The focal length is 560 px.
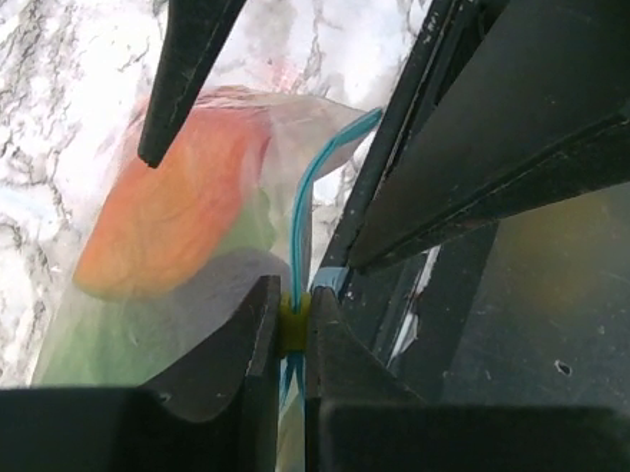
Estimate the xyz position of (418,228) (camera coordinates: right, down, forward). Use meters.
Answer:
(0.022, -0.002, 0.120)

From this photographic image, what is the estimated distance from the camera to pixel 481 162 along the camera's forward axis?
110 millimetres

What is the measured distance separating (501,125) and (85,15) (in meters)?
0.352

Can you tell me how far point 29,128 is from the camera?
1.182 ft

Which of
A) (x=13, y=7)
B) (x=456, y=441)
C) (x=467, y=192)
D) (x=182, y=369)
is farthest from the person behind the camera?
(x=13, y=7)

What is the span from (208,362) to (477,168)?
6.3 centimetres

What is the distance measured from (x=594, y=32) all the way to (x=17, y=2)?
375 mm

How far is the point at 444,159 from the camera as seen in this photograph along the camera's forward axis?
12.2 centimetres

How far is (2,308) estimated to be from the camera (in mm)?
353

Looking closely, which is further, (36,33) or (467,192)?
(36,33)

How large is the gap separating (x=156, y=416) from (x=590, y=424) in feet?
0.095

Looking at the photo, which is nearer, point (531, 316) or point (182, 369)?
point (182, 369)

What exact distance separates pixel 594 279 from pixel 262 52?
1.338 feet

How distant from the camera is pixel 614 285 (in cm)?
59.1

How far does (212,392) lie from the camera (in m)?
0.077

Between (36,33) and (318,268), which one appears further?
(318,268)

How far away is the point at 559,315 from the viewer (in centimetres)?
55.6

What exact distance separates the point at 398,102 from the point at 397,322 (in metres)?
0.189

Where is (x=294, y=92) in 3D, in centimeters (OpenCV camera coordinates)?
(-1.6, -11.3, 44.0)

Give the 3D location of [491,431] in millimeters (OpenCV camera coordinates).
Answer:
(10, 11, 32)

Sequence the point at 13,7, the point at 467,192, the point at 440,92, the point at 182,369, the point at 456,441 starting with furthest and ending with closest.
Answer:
the point at 440,92, the point at 13,7, the point at 467,192, the point at 182,369, the point at 456,441

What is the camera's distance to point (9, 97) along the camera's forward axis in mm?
356

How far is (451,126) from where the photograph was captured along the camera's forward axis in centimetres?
12.6
